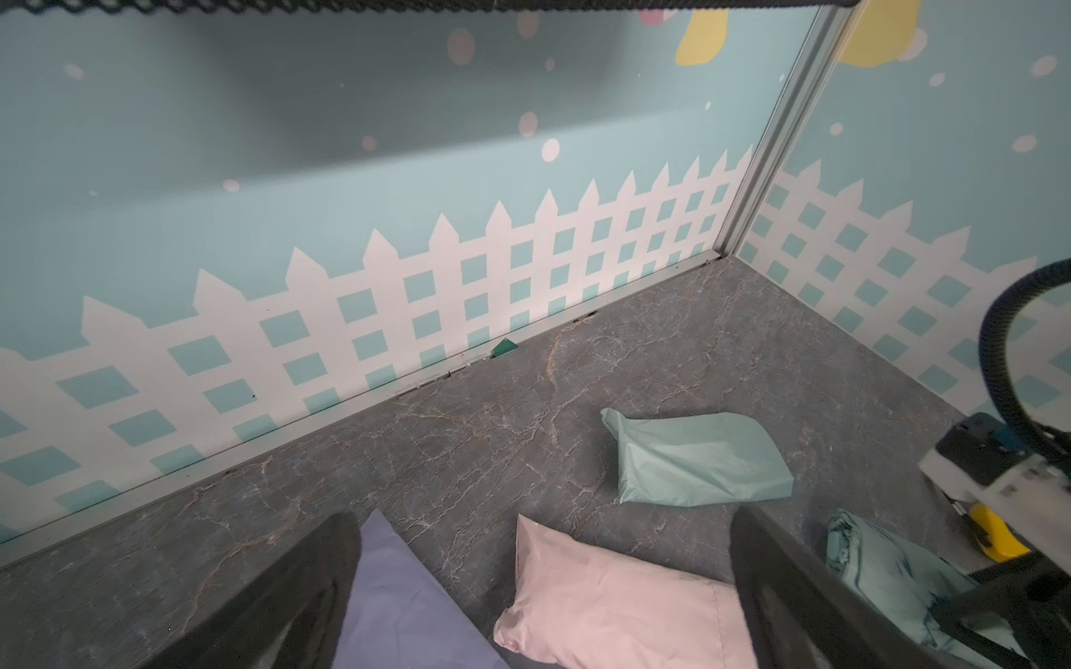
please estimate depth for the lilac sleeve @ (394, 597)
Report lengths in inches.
About 9.9 inches from the camera.
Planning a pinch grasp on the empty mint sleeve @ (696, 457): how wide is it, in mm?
About 84 millimeters.
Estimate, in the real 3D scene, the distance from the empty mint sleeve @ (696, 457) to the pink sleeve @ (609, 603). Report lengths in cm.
Best guess: 15.0 centimeters.
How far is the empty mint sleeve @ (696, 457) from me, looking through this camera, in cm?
35.0 centimeters or so.
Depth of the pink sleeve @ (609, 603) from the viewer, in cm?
The depth is 25.6 centimeters.
